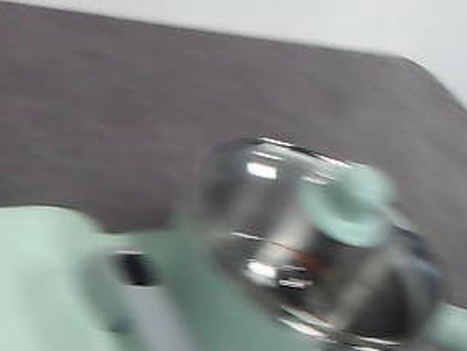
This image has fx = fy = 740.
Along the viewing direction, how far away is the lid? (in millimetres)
Roughly 404 millimeters.

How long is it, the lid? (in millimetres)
Roughly 149 millimeters.

